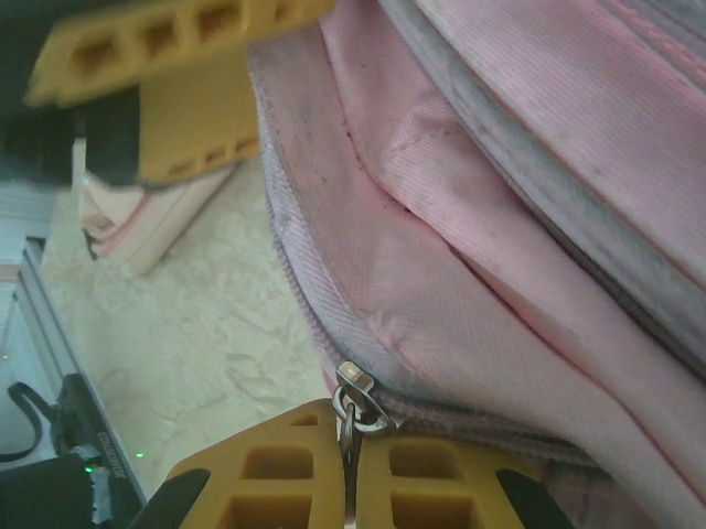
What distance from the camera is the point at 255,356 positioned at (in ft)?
0.731

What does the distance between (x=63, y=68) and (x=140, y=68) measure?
1.3 centimetres

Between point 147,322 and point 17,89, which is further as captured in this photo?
point 147,322

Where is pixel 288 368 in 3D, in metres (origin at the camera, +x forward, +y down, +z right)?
(0.207, 0.051, -0.029)

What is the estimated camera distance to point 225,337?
0.240 meters

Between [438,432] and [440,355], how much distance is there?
0.057ft

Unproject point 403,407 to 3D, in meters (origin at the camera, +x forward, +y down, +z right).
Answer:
(0.070, 0.023, 0.008)

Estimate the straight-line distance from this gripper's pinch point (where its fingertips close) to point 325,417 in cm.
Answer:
1.4

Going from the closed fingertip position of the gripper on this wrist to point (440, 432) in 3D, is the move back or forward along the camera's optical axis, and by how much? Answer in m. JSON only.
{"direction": "back", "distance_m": 0.020}

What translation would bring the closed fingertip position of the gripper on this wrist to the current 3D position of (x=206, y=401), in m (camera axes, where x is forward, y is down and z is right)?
(0.155, 0.047, -0.083)

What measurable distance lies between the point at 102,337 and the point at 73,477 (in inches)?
4.03

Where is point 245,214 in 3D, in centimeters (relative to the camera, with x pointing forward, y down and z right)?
(23.5, -2.6, -5.7)

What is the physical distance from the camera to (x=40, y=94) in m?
0.077

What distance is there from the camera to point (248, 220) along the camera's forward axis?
0.762ft

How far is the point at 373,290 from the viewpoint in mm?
73

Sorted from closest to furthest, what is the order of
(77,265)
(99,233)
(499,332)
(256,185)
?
(499,332) < (256,185) < (99,233) < (77,265)

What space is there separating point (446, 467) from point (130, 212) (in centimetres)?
25.2

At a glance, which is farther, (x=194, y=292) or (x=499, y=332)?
(x=194, y=292)

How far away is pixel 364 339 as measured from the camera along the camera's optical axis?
0.070 meters

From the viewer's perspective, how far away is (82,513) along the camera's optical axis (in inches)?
11.25

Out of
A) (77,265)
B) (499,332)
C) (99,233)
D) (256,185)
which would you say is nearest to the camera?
(499,332)

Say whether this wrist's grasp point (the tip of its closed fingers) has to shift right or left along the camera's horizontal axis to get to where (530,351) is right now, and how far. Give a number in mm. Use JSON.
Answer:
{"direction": "right", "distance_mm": 27}

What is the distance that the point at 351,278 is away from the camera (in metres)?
0.074

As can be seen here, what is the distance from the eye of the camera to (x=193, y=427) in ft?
0.841

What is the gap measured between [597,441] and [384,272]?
0.040m

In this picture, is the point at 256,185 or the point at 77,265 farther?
the point at 77,265
